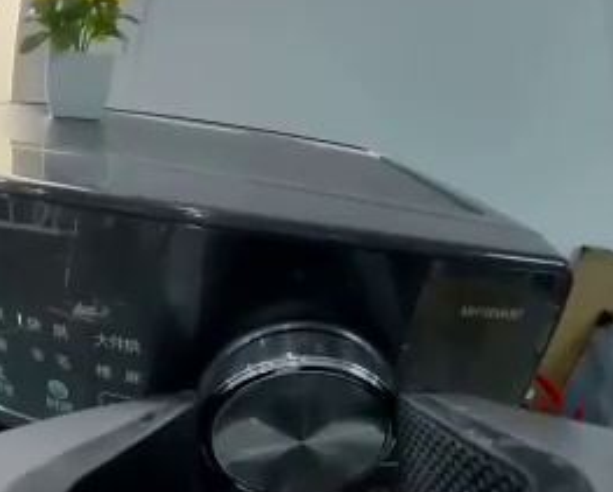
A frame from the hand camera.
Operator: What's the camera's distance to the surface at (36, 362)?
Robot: approximately 10.3 centimeters
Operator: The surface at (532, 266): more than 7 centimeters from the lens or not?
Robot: yes
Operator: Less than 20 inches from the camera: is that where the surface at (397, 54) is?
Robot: no
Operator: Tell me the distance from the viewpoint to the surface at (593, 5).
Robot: approximately 70.4 centimeters
